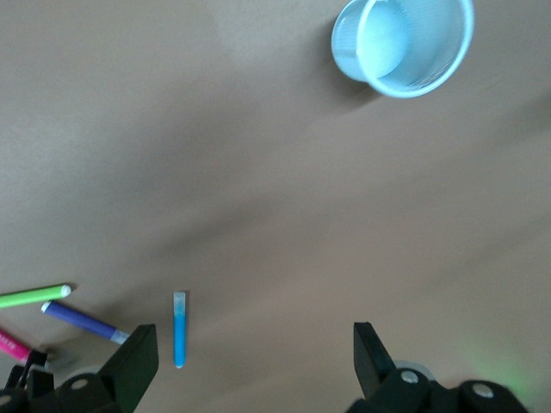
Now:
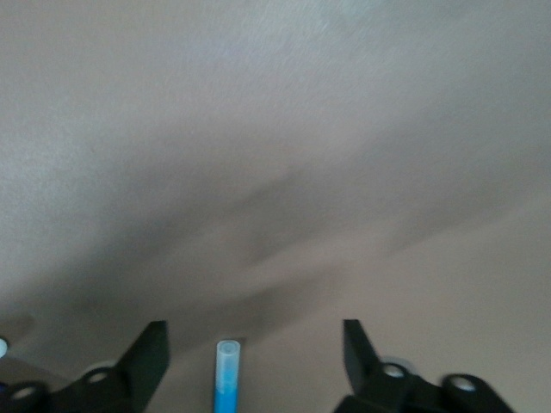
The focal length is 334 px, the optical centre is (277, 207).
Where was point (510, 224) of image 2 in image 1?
[324, 238]
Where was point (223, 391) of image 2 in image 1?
[178, 315]
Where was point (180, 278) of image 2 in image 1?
[155, 259]
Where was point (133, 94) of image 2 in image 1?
[130, 178]
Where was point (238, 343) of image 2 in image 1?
[184, 293]
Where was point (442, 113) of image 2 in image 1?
[279, 187]
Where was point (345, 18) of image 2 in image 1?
[227, 147]
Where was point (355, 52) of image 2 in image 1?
[233, 161]
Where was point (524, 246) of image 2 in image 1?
[334, 250]
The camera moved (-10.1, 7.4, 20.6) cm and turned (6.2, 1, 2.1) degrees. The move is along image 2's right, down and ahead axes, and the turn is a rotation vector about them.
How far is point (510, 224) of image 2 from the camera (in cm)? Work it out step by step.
Match in image 1: (324, 238)
Lens distortion: small
Without the rotation = (324, 238) rotated by (-6.2, -1, -2.1) degrees = (321, 273)
Parallax in x = 321 - 510 = -189 px
Pixels from centre = 321 - 277 = 44 px
Depth = (focal length * move right - pixels from centre * move ahead) / parallax = (334 * (-10.1) - 44 * 20.6) / (-189) = (-3373.4 - 906.4) / (-189) = -4279.8 / (-189) = 22.6 cm
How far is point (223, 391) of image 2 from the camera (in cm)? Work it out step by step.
Match in image 1: (178, 315)
Lens distortion: small
Without the rotation = (178, 315) rotated by (-6.2, -1, -2.1) degrees = (172, 361)
Parallax in x = 172 - 223 = -51 px
Pixels from centre = 172 - 277 = -105 px
Depth = (focal length * move right - pixels from centre * move ahead) / parallax = (334 * (-10.1) - (-105) * 20.6) / (-51) = (-3373.4 - (-2163)) / (-51) = -1210.4 / (-51) = 23.7 cm
